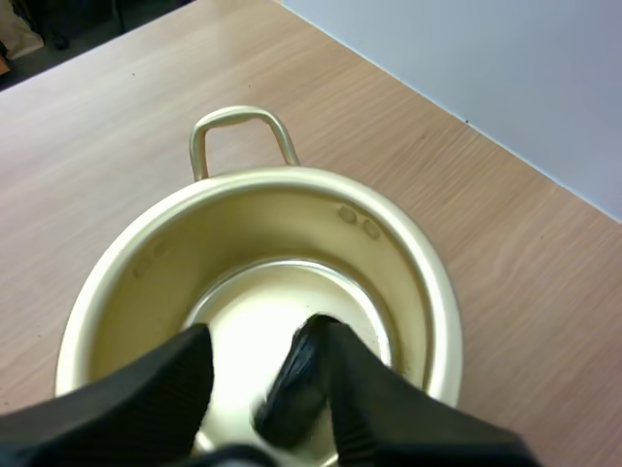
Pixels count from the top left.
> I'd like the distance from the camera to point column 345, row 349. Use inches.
3.7
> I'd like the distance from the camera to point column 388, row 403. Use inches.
2.7
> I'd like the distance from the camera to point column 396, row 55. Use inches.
12.5
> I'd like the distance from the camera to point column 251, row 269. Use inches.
9.0
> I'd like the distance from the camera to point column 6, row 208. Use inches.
11.6
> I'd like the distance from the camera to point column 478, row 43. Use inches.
9.7
